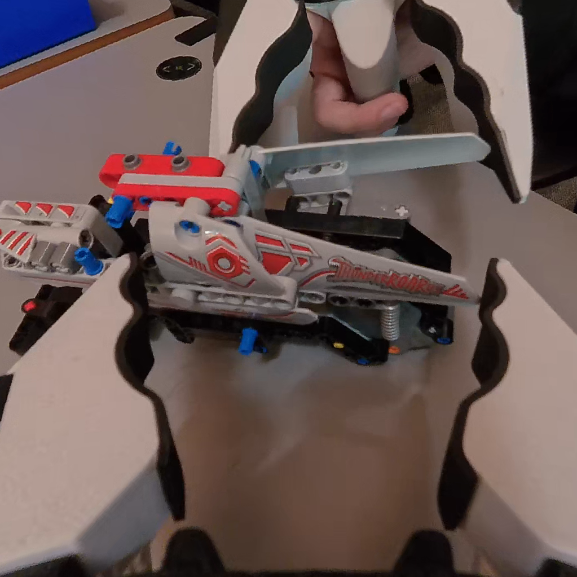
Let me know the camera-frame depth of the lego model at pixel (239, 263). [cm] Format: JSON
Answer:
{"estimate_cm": 13.0}
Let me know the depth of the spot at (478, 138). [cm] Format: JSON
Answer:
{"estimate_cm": 14.2}
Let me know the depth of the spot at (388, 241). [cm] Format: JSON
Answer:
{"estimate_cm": 15.1}
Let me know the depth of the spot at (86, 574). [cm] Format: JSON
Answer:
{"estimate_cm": 6.2}
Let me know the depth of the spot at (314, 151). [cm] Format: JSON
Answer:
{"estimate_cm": 15.3}
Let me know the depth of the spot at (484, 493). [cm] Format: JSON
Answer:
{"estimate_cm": 6.5}
